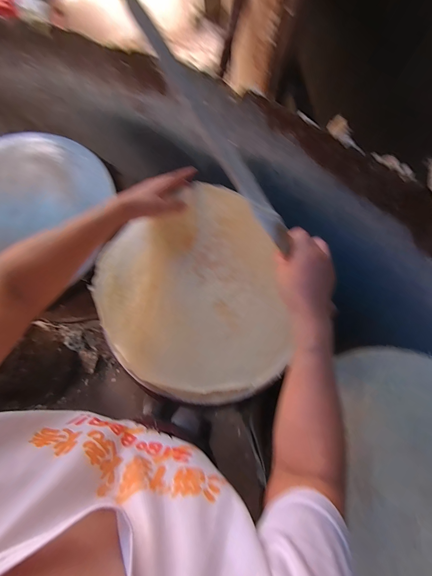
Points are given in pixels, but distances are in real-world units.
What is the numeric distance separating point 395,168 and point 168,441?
475mm

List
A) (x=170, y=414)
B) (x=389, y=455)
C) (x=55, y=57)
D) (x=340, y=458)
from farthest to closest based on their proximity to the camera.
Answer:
(x=170, y=414) > (x=55, y=57) > (x=389, y=455) > (x=340, y=458)

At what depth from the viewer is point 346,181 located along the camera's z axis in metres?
0.48

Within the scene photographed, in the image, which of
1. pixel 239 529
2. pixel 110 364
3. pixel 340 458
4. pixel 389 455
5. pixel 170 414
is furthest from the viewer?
pixel 110 364

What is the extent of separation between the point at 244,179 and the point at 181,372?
1.045ft

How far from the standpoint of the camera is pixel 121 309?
48.7 cm

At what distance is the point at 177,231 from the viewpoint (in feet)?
1.63

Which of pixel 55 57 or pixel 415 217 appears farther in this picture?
pixel 55 57

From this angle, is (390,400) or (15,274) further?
(390,400)

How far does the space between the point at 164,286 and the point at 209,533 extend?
0.34 metres

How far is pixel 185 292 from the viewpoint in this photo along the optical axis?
49.2 centimetres

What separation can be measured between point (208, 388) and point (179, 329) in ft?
0.36

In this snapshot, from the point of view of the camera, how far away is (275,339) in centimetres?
45.5

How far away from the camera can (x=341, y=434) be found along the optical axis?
31.3 cm

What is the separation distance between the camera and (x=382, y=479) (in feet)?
1.36

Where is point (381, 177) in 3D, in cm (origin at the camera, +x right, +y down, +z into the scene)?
(25.5, -17.1, 42.9)

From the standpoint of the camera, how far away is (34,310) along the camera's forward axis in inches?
13.15

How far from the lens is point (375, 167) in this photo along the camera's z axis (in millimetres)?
419

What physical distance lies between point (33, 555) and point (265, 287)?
1.293 feet

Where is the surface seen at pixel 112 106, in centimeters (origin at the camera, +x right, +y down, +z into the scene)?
(-26.6, -46.5, 71.0)

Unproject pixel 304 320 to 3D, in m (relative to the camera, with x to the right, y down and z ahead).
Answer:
(0.111, 0.040, 0.347)

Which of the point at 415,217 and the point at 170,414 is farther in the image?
the point at 170,414

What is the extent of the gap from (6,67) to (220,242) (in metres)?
0.66
